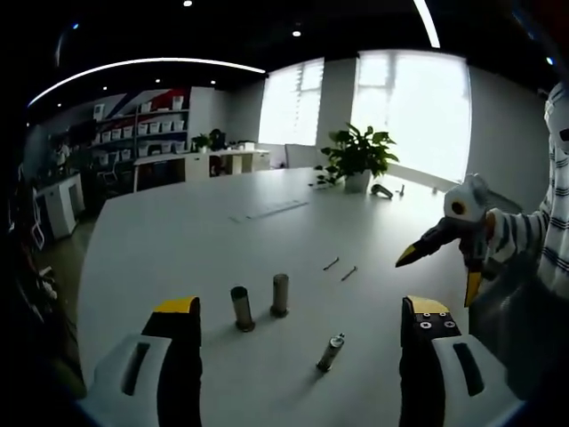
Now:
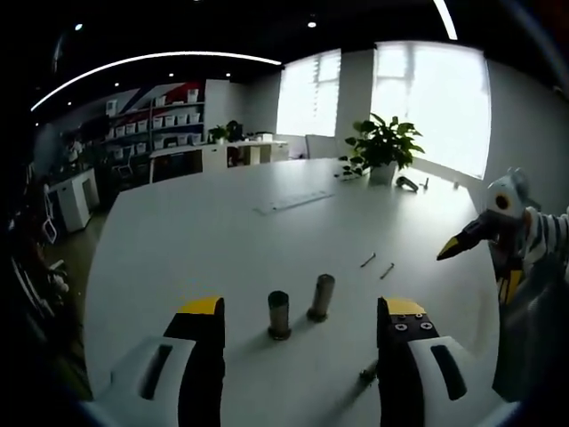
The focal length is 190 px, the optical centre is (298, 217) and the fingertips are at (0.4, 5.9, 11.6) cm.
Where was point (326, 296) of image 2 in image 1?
[283, 294]
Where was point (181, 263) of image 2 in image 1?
[164, 268]
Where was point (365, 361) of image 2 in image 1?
[321, 353]
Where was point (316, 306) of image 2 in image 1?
[276, 303]
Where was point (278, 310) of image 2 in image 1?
[239, 303]
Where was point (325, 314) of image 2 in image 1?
[286, 310]
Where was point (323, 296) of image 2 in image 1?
[280, 294]
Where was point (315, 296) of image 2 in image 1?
[274, 294]
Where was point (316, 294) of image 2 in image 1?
[275, 291]
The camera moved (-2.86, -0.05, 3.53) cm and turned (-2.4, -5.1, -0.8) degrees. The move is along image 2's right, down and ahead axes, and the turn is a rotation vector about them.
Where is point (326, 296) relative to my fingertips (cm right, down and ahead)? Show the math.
In image 1: (283, 294)
Lens distortion: too large to triangulate
Estimated depth ≈ 18.7 cm
Right of the camera ≈ 3.0 cm
Down from the camera ≈ 8.3 cm
Offset = (right, down, depth) - fingertips = (3.0, 8.3, 18.7) - (0.4, 5.9, 11.6) = (2.6, 2.4, 7.1) cm
Between the fingers? no
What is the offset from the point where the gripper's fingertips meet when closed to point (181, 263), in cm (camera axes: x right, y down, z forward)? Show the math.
In image 1: (164, 268)
Lens distortion: too large to triangulate
Estimated depth ≈ 26.8 cm
Right of the camera ≈ -19.6 cm
Down from the camera ≈ 7.7 cm
Offset = (right, down, depth) - fingertips = (-19.6, 7.7, 26.8) - (0.4, 5.9, 11.6) = (-20.0, 1.8, 15.2) cm
Between the fingers? no
